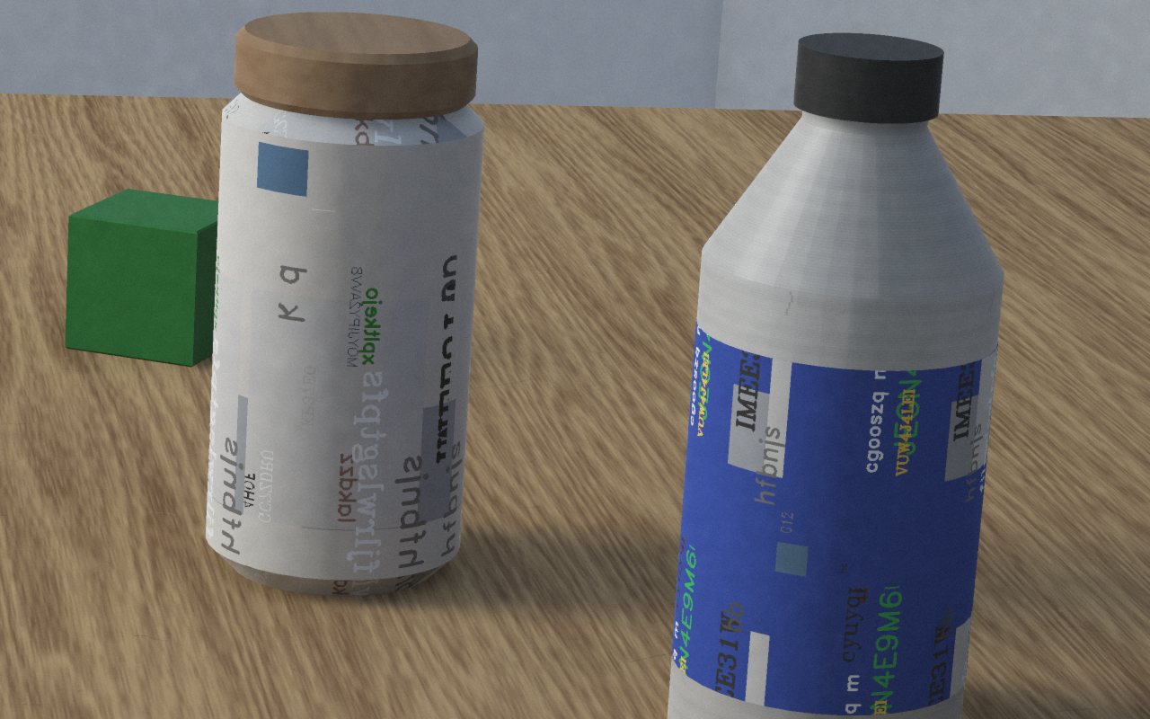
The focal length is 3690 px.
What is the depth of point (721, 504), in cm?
76.3
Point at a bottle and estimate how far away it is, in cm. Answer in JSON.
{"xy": [839, 412], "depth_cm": 74.6}
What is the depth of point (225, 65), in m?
4.08
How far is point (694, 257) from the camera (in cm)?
121.2
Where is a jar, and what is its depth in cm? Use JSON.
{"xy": [344, 302], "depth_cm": 83.7}
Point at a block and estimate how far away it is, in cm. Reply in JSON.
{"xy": [143, 277], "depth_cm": 104.1}
